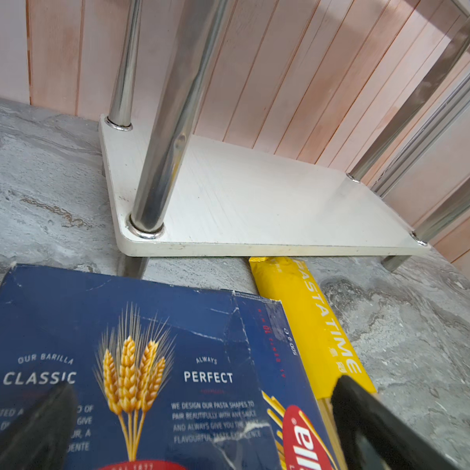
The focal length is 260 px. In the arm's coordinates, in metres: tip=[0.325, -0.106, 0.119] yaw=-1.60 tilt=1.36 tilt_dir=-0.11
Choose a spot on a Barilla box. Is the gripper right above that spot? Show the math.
Barilla box: pixel (180, 364)
Going straight down, the gripper lands at: (177, 423)
Offset right in the picture ≈ 0.000 m
Offset up in the picture ≈ 0.025 m
Picture right, in the arm's axes = (cos(yaw), sin(yaw)) = (cos(-1.60), sin(-1.60)) = (-0.029, -1.000)
Picture up, in the arm's axes = (-sin(yaw), cos(yaw)) = (1.000, -0.029)
Move = offset right × picture right + offset up × picture up = 0.000 × (-0.029, -1.000) + 0.025 × (1.000, -0.029) = (0.025, -0.001) m
New position = tip + move = (0.325, -0.106) + (0.025, -0.001) = (0.350, -0.107) m
Distance to move = √(0.025² + (-0.001)²) = 0.025 m
Lined up (within 0.02 m)? 0.025 ≥ 0.02, so no
